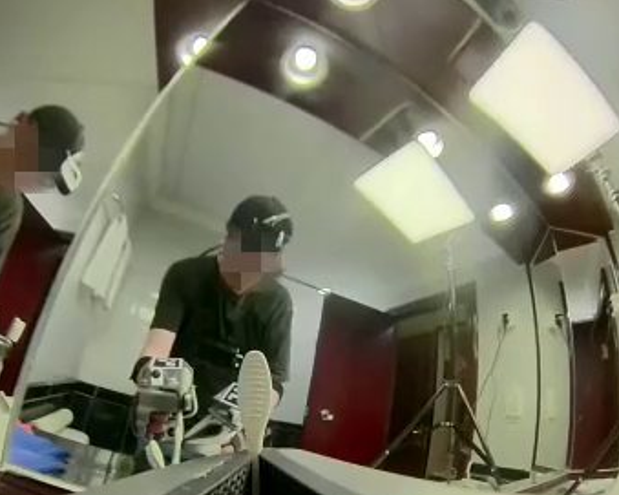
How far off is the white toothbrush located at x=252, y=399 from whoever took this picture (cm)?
10 cm.

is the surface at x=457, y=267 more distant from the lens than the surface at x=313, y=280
No.

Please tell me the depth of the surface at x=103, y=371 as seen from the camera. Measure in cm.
112 cm.

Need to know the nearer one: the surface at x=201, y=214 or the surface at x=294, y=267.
The surface at x=201, y=214.

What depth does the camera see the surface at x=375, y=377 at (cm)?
191 cm.

